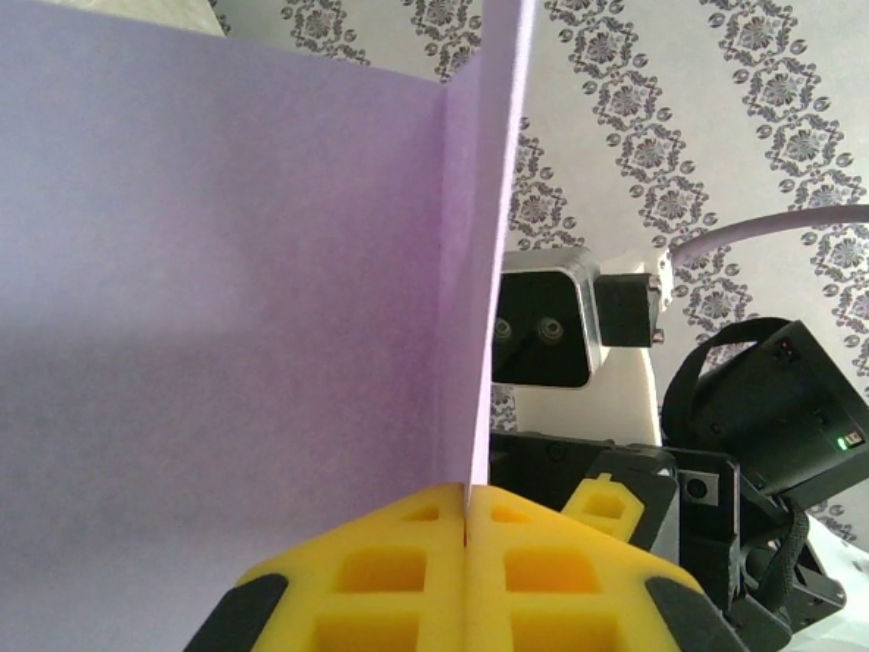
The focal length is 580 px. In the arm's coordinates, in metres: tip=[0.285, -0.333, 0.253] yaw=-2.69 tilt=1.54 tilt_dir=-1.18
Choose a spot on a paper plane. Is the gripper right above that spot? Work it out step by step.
Paper plane: at (222, 241)
Going straight down, the gripper lands at: (137, 635)
Offset right in the picture ≈ -0.049 m (measured in the arm's xy plane; from this camera angle, the point appears right of the landing spot)
Offset up in the picture ≈ 0.044 m
Picture right, in the arm's axes = (cos(yaw), sin(yaw)) = (cos(-2.69), sin(-2.69)) = (-0.900, -0.436)
Picture up, in the arm's axes = (-sin(yaw), cos(yaw)) = (0.436, -0.900)
Move = offset right × picture right + offset up × picture up = -0.049 × (-0.900, -0.436) + 0.044 × (0.436, -0.900) = (0.063, -0.018) m
Goal = tip + move = (0.285, -0.333) + (0.063, -0.018) = (0.348, -0.351) m
Distance to move = √(0.063² + (-0.018)²) = 0.066 m
Lined up (within 0.02 m)? 0.066 ≥ 0.02, so no
